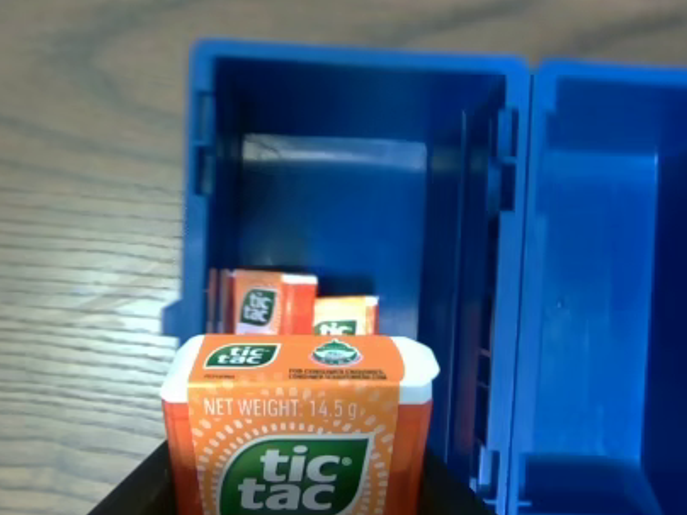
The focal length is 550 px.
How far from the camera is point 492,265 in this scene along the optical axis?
0.172 m

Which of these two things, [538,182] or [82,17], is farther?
[82,17]

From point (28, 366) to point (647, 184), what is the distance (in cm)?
28.2

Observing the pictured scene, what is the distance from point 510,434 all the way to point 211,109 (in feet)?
0.421

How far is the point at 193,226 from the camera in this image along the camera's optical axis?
0.155m

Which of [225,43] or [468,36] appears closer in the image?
[225,43]

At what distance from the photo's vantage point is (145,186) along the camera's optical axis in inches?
9.28

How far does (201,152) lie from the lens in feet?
0.518

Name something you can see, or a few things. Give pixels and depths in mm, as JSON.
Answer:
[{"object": "blue tray", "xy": [638, 94], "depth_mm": 180}, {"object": "orange box", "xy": [298, 451], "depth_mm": 71}]

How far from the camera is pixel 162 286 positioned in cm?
23.5

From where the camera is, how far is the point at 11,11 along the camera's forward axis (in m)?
0.231

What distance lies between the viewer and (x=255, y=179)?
23.5cm

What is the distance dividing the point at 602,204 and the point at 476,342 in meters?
0.114

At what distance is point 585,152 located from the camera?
0.248 m

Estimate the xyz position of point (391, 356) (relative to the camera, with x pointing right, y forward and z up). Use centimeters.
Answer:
(0.7, 7.7, -1.4)

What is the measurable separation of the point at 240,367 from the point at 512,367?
0.113 metres

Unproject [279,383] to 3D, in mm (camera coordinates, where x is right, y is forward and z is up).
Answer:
(-8, 70, -16)
